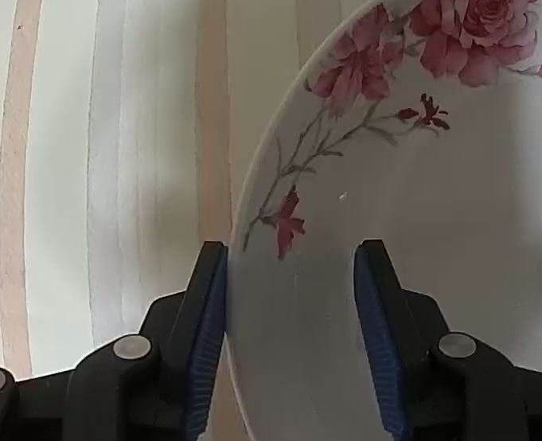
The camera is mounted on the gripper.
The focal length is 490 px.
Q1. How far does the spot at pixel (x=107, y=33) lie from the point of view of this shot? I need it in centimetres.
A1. 18.9 cm

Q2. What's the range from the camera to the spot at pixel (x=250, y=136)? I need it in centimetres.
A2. 18.8 cm

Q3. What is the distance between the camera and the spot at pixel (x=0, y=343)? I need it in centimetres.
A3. 19.0 cm

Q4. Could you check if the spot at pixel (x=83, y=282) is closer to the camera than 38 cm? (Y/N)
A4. Y

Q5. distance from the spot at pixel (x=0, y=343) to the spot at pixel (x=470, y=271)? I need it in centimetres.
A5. 19.6 cm

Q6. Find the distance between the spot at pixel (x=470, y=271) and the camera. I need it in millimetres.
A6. 164 mm

